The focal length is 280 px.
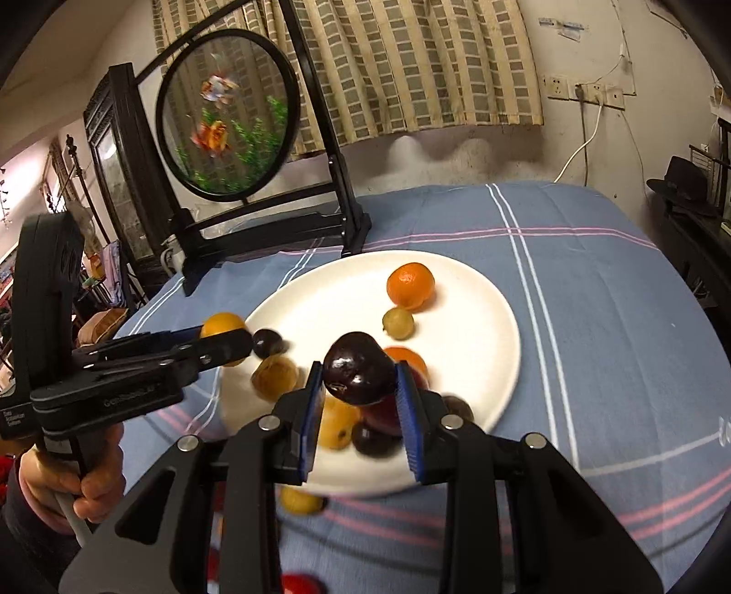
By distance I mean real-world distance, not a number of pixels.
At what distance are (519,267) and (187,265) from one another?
0.56 m

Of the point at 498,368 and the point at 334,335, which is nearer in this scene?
the point at 498,368

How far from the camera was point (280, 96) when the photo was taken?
0.29m

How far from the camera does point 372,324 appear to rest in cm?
27.1

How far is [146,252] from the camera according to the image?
4.348 ft

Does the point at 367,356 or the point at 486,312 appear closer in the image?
the point at 367,356

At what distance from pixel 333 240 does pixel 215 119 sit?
28.9 cm

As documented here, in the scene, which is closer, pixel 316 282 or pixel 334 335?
pixel 334 335

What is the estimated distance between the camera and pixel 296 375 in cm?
22.1

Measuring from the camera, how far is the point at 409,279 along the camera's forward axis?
0.821 ft

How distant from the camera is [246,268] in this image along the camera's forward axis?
463 millimetres

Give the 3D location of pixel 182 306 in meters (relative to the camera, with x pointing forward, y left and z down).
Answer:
(0.429, 0.321, 0.015)

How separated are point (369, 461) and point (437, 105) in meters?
0.90

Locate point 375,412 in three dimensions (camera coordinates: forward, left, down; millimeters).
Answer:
(142, -7, 62)

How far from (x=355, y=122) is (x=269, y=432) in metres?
0.91

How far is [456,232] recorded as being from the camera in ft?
1.16

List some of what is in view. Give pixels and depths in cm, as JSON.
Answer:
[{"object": "dark purple plum", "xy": [359, 368], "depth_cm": 11.2}, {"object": "small green-yellow fruit", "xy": [399, 322], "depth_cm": 23.7}, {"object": "orange mandarin", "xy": [410, 285], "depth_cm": 25.0}, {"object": "blue striped tablecloth", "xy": [594, 283], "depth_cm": 21.2}]

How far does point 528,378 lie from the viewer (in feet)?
0.58
